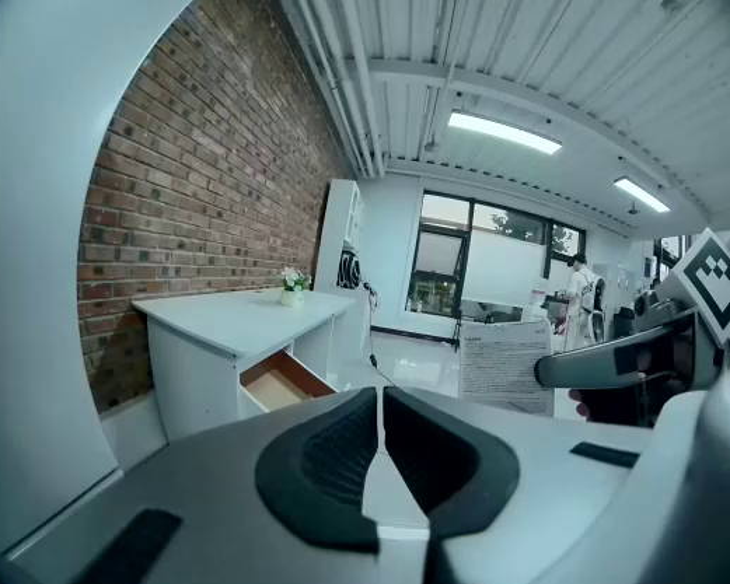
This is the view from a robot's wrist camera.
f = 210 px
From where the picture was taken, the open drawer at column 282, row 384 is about 770 mm away.
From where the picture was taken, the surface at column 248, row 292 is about 1188 mm away.
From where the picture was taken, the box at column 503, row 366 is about 175 mm away.
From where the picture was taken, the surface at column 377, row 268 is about 3359 mm away.
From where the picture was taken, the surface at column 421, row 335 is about 3406 mm away.
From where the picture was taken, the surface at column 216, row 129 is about 723 mm away.
